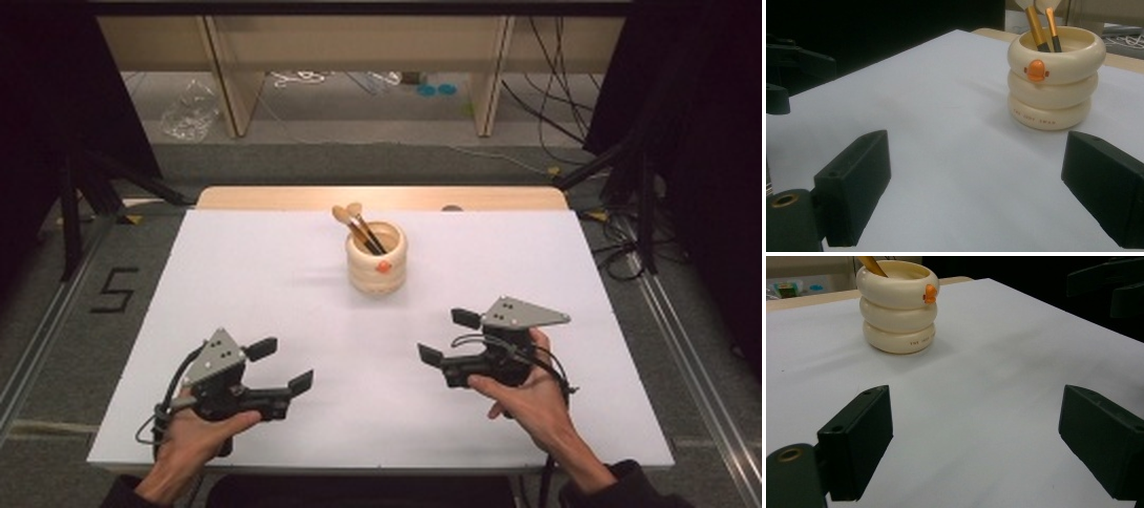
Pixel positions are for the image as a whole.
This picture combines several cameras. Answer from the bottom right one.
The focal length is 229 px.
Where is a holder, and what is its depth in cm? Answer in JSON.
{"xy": [898, 305], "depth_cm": 26.6}
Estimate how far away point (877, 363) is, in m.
0.296
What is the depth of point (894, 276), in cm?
32.4
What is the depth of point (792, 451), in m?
0.064
